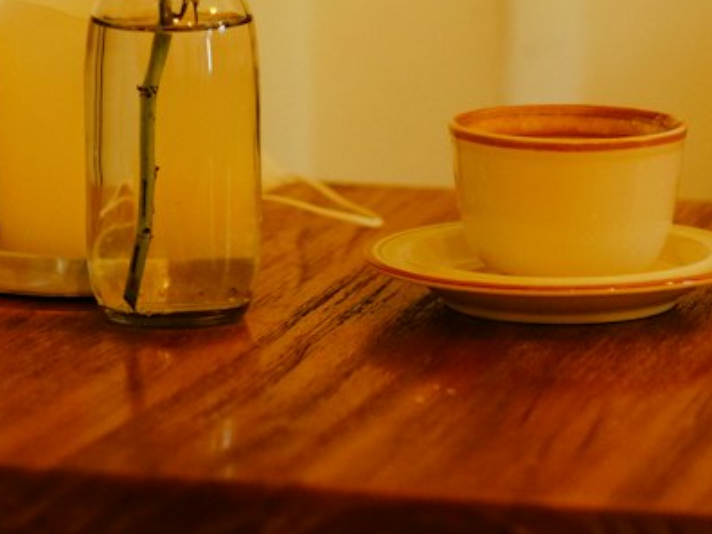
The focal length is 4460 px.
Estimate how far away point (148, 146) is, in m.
1.755
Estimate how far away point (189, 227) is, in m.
1.771
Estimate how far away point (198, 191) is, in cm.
177.1
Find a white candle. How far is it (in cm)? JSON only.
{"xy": [42, 121], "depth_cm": 184.0}
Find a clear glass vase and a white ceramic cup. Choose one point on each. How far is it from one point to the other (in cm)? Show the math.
Clear glass vase: pixel (175, 132), depth ≈ 177.0 cm
White ceramic cup: pixel (567, 189), depth ≈ 175.4 cm
Gap in the image plane ≈ 15.7 cm
Depth gap = 177.0 - 175.4 = 1.6 cm
Total distance = sqrt(gap in the image plane^2 + depth gap^2) = sqrt(15.7^2 + 1.6^2) = 15.8 cm
